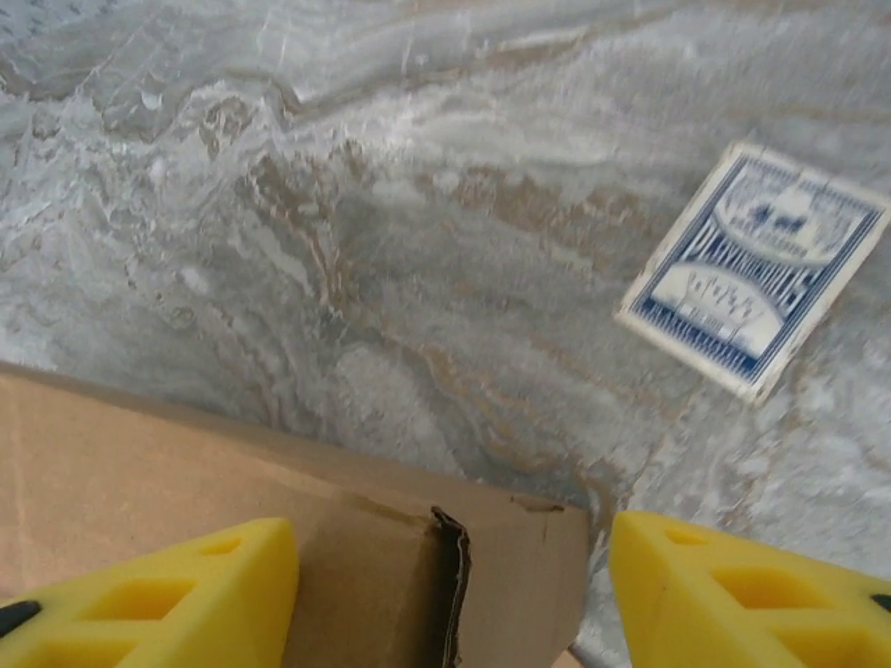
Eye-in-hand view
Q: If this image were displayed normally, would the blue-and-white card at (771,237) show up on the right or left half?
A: right
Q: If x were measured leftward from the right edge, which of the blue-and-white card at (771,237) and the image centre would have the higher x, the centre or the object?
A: the centre
